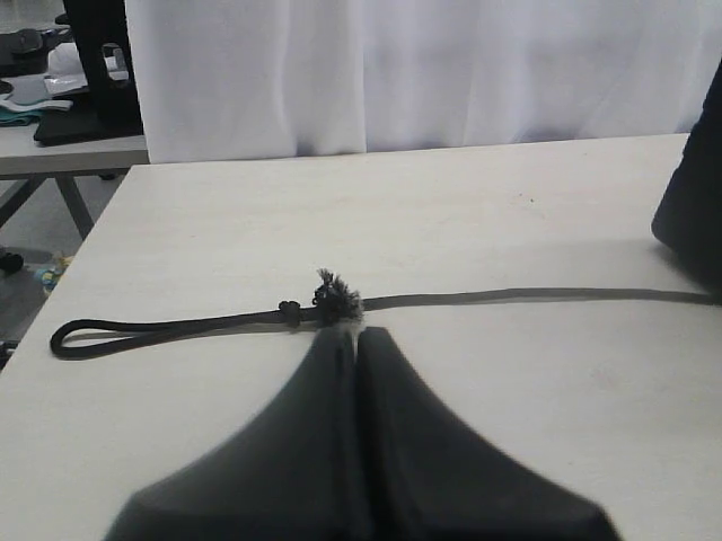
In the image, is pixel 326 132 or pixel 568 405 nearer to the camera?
pixel 568 405

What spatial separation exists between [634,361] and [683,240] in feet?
0.401

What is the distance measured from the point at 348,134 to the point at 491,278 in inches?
11.68

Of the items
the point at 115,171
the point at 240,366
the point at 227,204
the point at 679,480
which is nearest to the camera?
the point at 679,480

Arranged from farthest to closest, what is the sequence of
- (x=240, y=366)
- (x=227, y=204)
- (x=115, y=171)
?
1. (x=115, y=171)
2. (x=227, y=204)
3. (x=240, y=366)

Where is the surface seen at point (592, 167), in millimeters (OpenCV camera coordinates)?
(269, -90, 642)

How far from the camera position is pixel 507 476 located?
63 mm

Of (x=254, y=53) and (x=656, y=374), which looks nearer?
(x=656, y=374)

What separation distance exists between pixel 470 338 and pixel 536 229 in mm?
176

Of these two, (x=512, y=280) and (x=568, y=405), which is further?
(x=512, y=280)

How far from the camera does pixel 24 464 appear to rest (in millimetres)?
319

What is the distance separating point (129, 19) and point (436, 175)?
14.32 inches

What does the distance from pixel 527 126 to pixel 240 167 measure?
14.30 inches

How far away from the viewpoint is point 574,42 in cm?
65.1

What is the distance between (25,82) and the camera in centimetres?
97.4

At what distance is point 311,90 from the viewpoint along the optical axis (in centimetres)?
64.2

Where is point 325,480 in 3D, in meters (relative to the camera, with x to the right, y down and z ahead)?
(-0.004, 0.026, 0.061)

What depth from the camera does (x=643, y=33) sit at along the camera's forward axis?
0.650 meters

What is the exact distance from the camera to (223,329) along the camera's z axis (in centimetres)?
41.1

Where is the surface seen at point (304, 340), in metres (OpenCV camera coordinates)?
(-0.039, 0.069, 0.398)

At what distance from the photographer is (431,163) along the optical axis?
2.173 ft

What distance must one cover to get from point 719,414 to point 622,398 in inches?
2.13

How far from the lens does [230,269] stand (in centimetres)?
47.7
